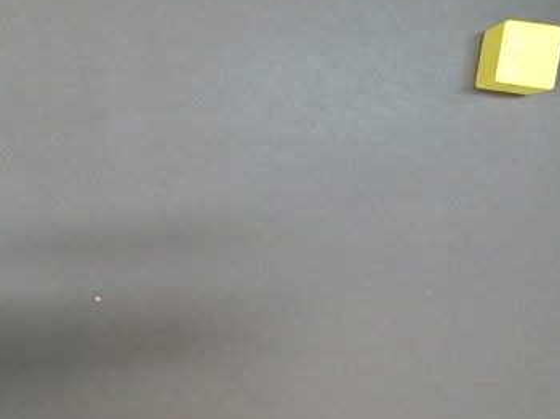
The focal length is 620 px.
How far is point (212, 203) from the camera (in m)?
0.567
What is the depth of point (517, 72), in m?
0.496
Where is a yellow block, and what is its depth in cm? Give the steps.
Location: (522, 51)
Edges: (481, 52), (559, 62)
Size in the image = sqrt((559 - 481)**2 + (62 - 52)**2) = 79 px
Real size ~ 6.2 cm
Distance = focal length * real size / size in the image = 620 * 6.2 / 79 = 48.7 cm
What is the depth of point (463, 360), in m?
0.588
